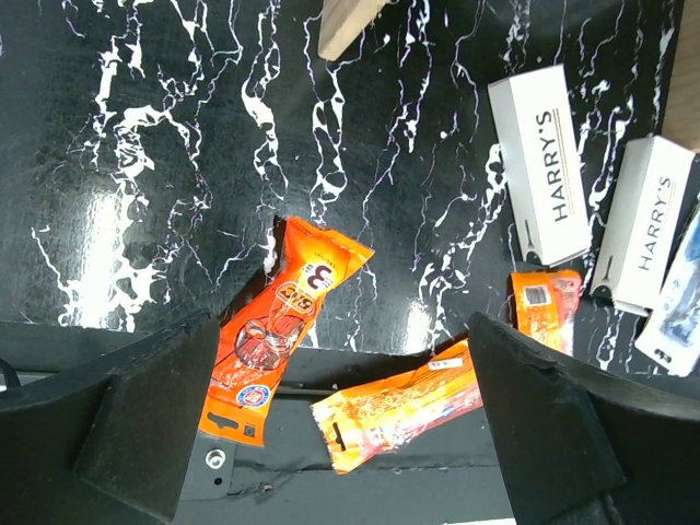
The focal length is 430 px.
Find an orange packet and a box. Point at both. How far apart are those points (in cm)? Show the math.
Orange packet: at (258, 339), depth ≈ 30.1 cm
Box: at (531, 108), depth ≈ 35.6 cm
Gap across the image ≈ 28.4 cm
Depth gap = 35.6 − 30.1 = 5.5 cm
Total distance = √(gap across the image² + depth gap²) = √(28.4² + 5.5²) = 28.9 cm
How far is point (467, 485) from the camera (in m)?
0.413
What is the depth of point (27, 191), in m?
0.274
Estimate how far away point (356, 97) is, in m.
0.340
